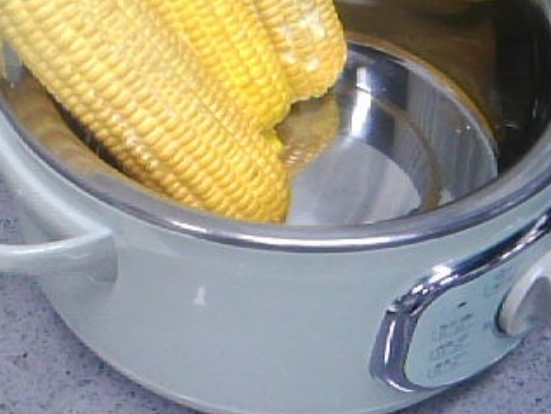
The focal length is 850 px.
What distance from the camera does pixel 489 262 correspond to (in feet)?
0.916

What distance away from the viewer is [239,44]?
359 millimetres

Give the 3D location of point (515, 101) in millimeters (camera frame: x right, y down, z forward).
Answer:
(106, -47, 373)

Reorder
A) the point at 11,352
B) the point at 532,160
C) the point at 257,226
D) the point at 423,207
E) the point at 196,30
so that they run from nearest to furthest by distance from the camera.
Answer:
the point at 257,226, the point at 532,160, the point at 196,30, the point at 11,352, the point at 423,207

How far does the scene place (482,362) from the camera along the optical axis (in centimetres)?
31.8

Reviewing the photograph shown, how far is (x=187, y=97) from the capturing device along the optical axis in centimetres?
31.5

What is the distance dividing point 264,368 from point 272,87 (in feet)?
0.415

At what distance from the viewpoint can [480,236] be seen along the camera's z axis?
0.898 ft

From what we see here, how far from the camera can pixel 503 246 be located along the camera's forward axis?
28.0 centimetres

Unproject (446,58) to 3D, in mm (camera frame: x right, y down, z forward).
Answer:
(84, -74, 422)

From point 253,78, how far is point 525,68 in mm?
117

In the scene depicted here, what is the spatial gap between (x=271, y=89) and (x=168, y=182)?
0.230 ft

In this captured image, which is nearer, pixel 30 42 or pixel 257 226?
pixel 257 226

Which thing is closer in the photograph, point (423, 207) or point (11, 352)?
point (11, 352)

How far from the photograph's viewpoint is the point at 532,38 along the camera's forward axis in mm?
359

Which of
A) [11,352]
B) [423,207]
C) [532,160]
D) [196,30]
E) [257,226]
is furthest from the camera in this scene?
[423,207]

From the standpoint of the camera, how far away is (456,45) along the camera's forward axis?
41.4 centimetres

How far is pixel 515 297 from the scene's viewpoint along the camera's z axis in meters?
0.296

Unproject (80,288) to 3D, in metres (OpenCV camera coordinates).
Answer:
(-0.070, 0.030, 0.316)

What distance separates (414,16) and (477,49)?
0.041 metres

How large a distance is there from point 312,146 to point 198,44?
96mm

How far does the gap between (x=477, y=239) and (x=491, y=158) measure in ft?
0.386

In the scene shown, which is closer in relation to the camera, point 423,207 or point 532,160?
point 532,160
